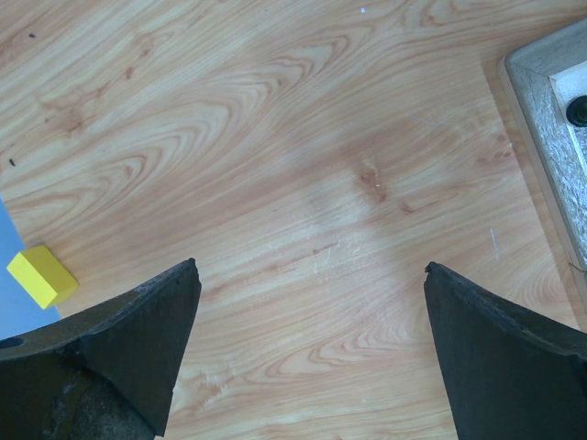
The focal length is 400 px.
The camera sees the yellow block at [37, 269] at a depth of 34.1 centimeters.
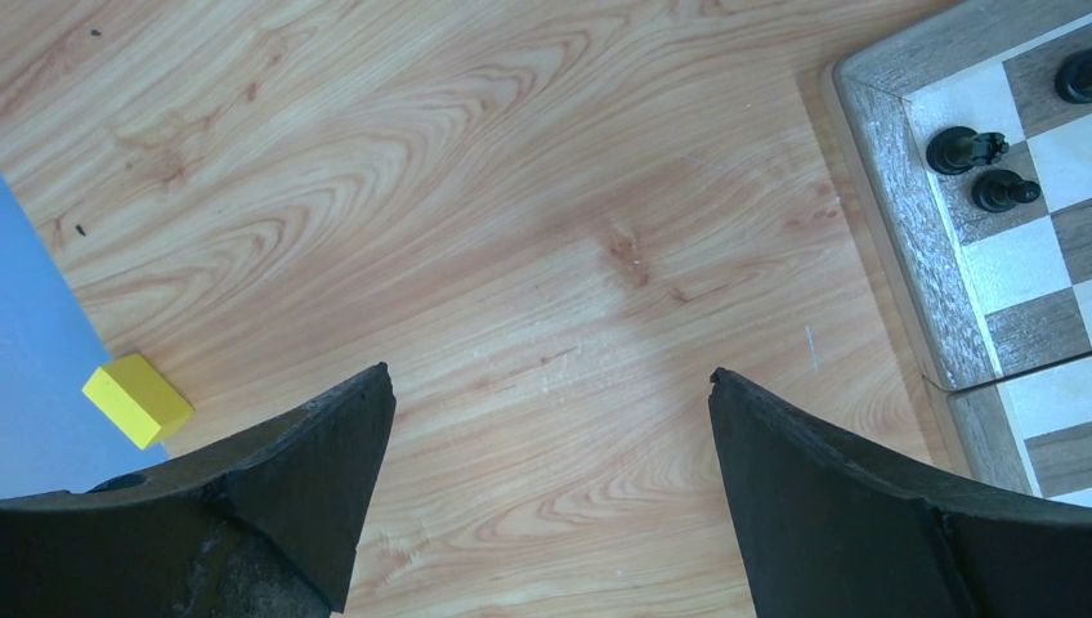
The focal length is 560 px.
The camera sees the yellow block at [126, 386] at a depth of 32.0 centimeters.
